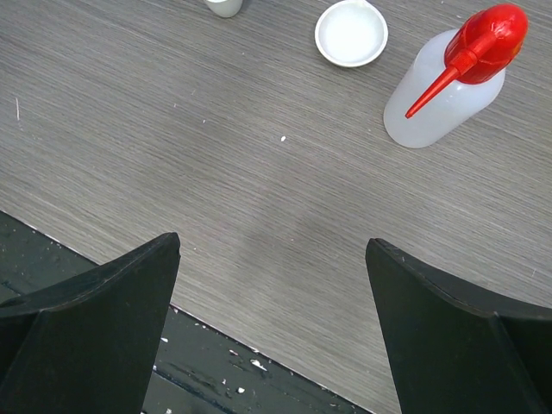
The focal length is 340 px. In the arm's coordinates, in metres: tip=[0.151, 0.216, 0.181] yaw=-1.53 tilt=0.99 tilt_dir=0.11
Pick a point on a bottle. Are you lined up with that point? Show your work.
Bottle: pixel (445, 79)
Going straight down, the gripper lands at: (293, 246)
Gap right in the image ≈ 0.089 m
Gap up in the image ≈ 0.089 m
Image right, in the arm's axes = (cos(yaw), sin(yaw)) = (cos(-1.53), sin(-1.53)) = (0.041, -0.999)
Image up, in the arm's axes = (-sin(yaw), cos(yaw)) = (0.999, 0.041)
Move = gap right * image right + gap up * image up = 0.089 * (0.041, -0.999) + 0.089 * (0.999, 0.041) = (0.093, -0.085) m
Target = tip + move = (0.151, 0.216) + (0.093, -0.085) = (0.244, 0.131) m
Length of the move = sqrt(0.093^2 + (-0.085)^2) = 0.126 m
Lined up (within 0.02 m)? 0.126 >= 0.02, so no
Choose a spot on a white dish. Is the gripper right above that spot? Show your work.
White dish: pixel (351, 34)
Going straight down, the gripper lands at: (293, 246)
Gap right in the image ≈ 0.055 m
Gap up in the image ≈ 0.199 m
Image right, in the arm's axes = (cos(yaw), sin(yaw)) = (cos(-1.53), sin(-1.53)) = (0.041, -0.999)
Image up, in the arm's axes = (-sin(yaw), cos(yaw)) = (0.999, 0.041)
Move = gap right * image right + gap up * image up = 0.055 * (0.041, -0.999) + 0.199 * (0.999, 0.041) = (0.201, -0.047) m
Target = tip + move = (0.151, 0.216) + (0.201, -0.047) = (0.352, 0.169) m
Length of the move = sqrt(0.201^2 + (-0.047)^2) = 0.206 m
Lined up (within 0.02 m)? 0.206 >= 0.02, so no
